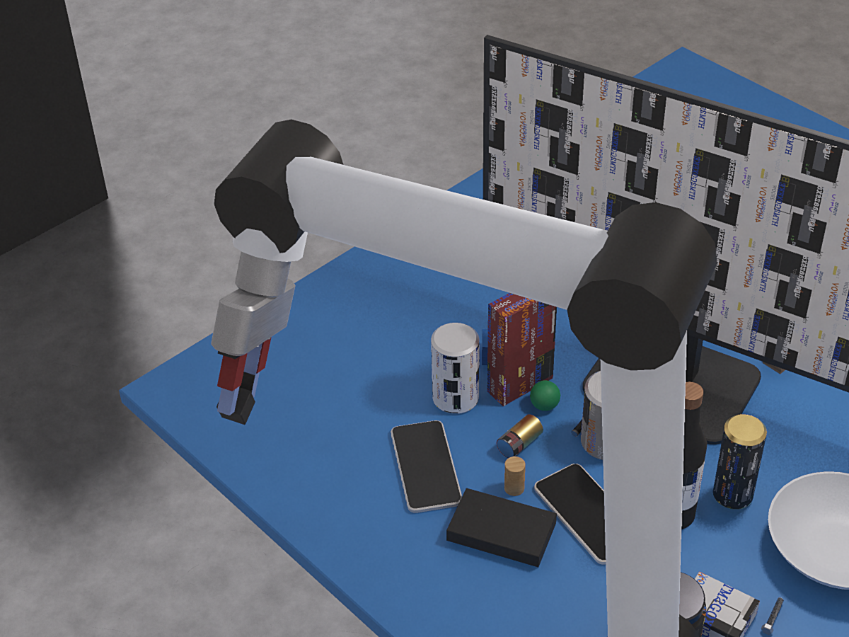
the box located at x=519, y=346 distance from lens (m): 1.97
the can located at x=739, y=461 depth from viewpoint (m): 1.82
greater camera distance (the ball located at x=545, y=396, the point at x=616, y=69): point at x=616, y=69
